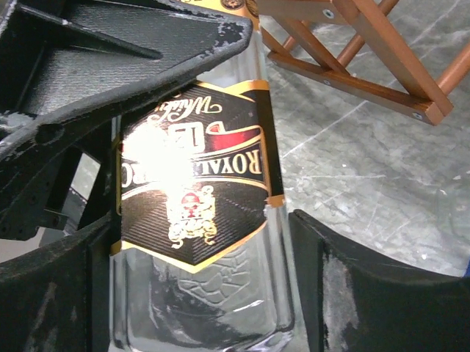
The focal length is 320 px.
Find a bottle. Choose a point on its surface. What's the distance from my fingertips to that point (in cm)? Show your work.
Where the fingertips would meet: pixel (211, 214), depth ≈ 14.9 cm
Bottle: pixel (205, 295), depth ≈ 10.3 cm
Forward = object depth - fingertip depth = 10.3 - 14.9 = -4.6 cm
Right of the fingertips ≈ 0.0 cm
Down from the fingertips ≈ 2.0 cm
Straight-line distance = √(forward² + right² + down²) = √((-4.6)² + 0.0² + 2.0²) = 5.0 cm
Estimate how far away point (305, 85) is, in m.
0.396
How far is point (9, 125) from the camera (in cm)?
9.9
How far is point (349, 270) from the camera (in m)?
0.076
